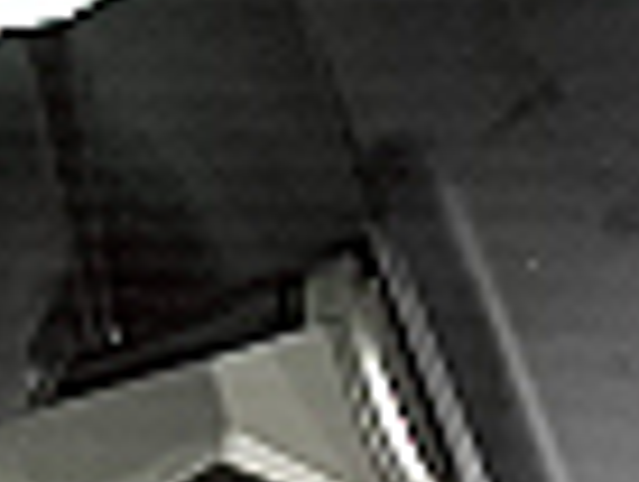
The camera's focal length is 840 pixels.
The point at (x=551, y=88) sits 16.1 inches from the camera.
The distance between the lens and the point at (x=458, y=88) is 16.7 inches.
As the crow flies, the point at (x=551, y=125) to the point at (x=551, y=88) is 0.7 inches.
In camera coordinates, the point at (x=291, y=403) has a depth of 11.7 inches.
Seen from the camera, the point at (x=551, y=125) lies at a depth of 16.0 inches.
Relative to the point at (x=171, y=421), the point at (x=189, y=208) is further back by 9.9 inches.
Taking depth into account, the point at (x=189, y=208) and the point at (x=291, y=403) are 8.5 inches apart.
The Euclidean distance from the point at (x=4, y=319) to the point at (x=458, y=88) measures 12.3 inches.
